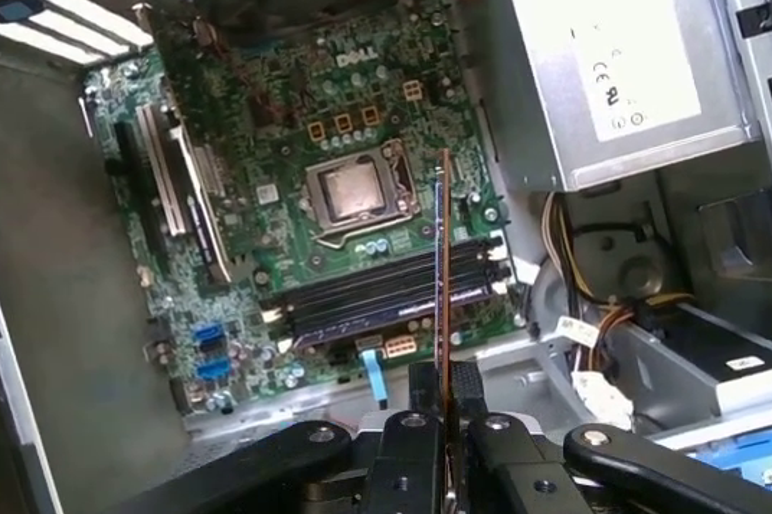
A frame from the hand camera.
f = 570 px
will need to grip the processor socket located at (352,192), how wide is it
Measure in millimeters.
68 mm.
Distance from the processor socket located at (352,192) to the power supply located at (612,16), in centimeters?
19.7 cm.
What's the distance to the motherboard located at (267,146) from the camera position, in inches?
14.8 in.
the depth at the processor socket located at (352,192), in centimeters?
37.1 cm.
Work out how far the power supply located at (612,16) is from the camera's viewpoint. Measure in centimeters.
22.6 cm.
